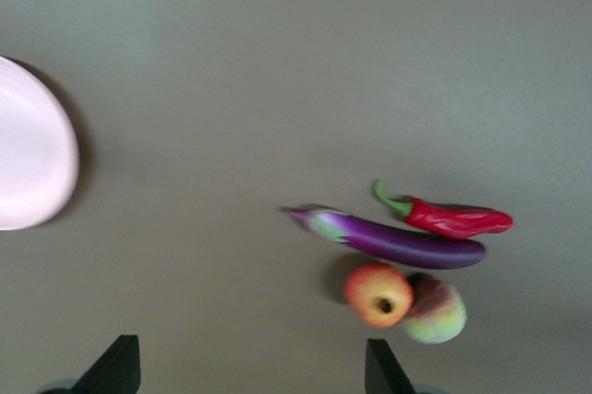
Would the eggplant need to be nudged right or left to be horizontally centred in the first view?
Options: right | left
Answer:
left
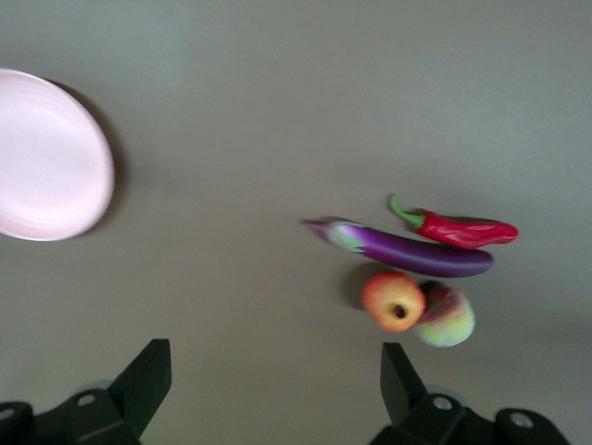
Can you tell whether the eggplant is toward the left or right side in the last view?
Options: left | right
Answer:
right
